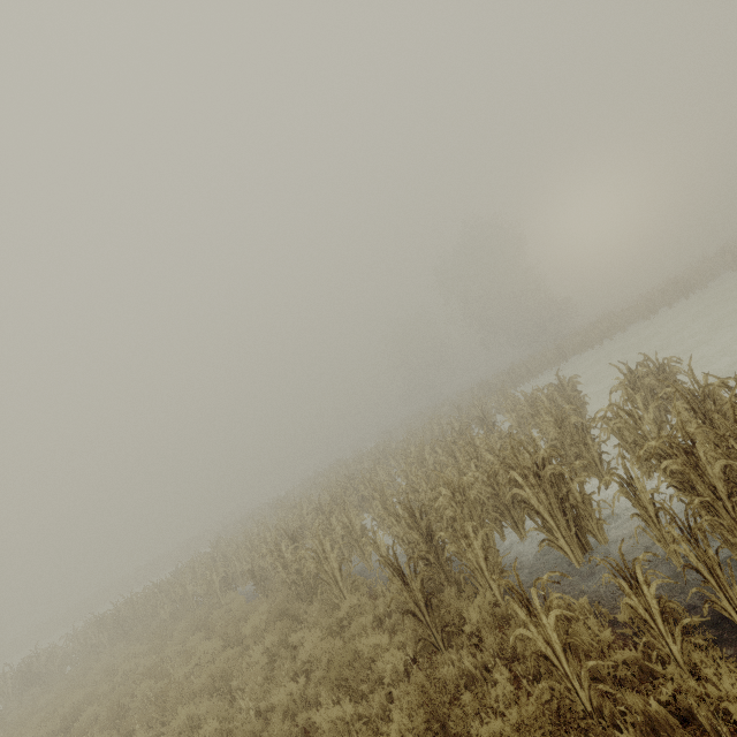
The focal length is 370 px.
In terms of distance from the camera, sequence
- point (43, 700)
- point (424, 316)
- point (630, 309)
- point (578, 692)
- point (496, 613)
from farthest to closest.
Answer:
point (424, 316), point (630, 309), point (43, 700), point (496, 613), point (578, 692)

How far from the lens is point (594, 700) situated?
3359 millimetres

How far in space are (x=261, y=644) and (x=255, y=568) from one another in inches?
154

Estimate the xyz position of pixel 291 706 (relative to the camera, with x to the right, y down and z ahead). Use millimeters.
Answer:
(-1188, 5245, 5719)

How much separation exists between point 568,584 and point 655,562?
1198 millimetres

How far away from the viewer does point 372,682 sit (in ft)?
17.5

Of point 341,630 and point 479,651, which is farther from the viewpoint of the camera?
point 341,630

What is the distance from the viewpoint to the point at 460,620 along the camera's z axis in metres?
5.43

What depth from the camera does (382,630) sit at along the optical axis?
6.43 metres

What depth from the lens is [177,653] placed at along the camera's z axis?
11336 millimetres

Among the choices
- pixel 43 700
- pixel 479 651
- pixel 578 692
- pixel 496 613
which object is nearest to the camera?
pixel 578 692

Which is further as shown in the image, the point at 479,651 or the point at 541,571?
the point at 541,571

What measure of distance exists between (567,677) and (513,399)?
46.7 feet

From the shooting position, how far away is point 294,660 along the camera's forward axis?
739cm

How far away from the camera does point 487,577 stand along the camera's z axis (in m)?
5.73

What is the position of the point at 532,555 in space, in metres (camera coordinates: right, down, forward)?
(3.00, 3.42, 6.74)

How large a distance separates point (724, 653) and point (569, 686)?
1505 mm

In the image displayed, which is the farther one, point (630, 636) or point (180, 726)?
point (180, 726)

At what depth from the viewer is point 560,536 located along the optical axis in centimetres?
582

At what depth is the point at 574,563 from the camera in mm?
5906

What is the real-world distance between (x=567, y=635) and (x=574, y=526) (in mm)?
2769
